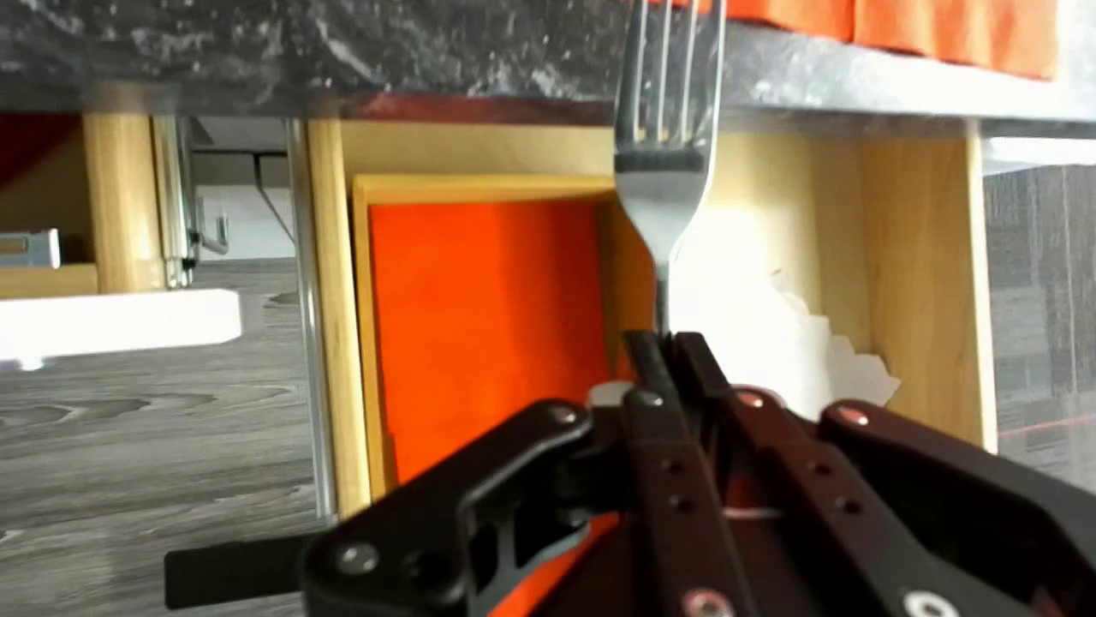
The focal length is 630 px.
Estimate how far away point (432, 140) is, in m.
0.352
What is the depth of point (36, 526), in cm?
89.2
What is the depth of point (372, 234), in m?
0.331
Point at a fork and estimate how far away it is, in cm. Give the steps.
Pixel: (668, 125)
Opposite edges: (614, 161), (711, 169)
Apparent span = sqrt((711 - 614)^2 + (169 - 161)^2) = 97 px
Real span ≈ 2.6 cm
Distance = focal length * real span / apparent span = 630 * 2.6 / 97 = 16.9 cm
